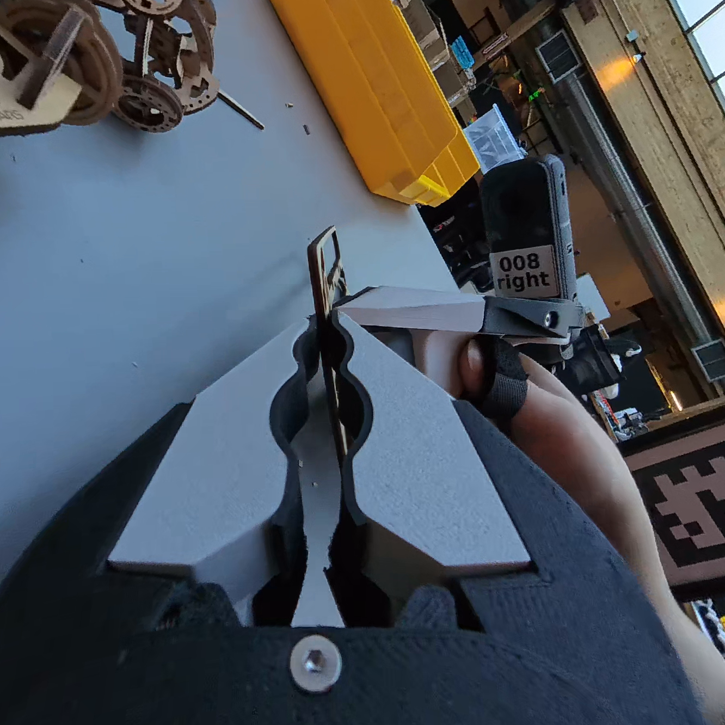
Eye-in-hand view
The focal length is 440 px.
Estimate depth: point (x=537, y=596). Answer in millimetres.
63 mm.
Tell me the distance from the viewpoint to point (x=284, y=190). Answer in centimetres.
28.6 cm.
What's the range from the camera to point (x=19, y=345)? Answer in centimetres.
10.5 cm.
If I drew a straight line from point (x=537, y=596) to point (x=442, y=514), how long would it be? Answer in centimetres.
1.7 cm.
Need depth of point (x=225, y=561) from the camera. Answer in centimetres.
6.5 cm.
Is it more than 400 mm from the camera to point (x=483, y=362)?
Nope.
